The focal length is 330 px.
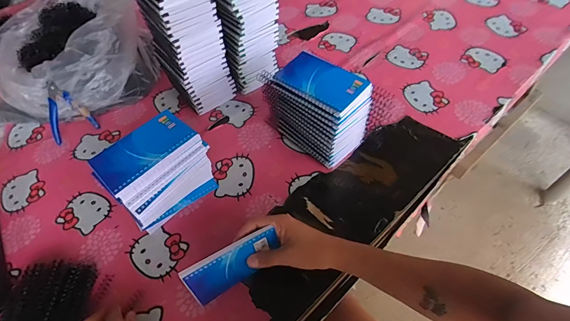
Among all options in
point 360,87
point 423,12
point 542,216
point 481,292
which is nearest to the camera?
point 481,292

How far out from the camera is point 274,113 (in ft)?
2.029

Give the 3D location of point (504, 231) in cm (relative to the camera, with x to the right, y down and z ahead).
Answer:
(97.2, 31.4, 154.0)

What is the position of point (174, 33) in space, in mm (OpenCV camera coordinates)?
(-176, -201, 518)

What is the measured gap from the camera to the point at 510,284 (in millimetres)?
418

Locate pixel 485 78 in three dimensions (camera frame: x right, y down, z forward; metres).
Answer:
(0.419, -0.172, 0.719)

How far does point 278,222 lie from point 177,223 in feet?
0.630

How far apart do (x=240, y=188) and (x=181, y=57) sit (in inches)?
9.61

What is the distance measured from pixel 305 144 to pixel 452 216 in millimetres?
1202

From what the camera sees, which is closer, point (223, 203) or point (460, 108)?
point (223, 203)

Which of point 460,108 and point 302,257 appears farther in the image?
point 460,108

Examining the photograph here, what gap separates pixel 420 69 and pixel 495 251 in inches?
44.46

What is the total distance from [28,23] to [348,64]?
72.7 centimetres

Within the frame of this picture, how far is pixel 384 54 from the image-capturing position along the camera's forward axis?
0.774 meters

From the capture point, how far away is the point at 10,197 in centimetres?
57.7

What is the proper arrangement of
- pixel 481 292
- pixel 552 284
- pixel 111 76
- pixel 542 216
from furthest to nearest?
1. pixel 542 216
2. pixel 552 284
3. pixel 111 76
4. pixel 481 292

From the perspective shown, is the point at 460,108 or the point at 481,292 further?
the point at 460,108

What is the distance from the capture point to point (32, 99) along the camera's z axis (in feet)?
2.031

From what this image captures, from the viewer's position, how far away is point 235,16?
55.8 centimetres

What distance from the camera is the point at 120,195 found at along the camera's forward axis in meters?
0.412

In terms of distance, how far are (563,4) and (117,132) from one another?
1137 mm

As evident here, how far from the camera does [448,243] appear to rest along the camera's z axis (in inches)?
56.73

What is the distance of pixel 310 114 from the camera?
1.720 ft
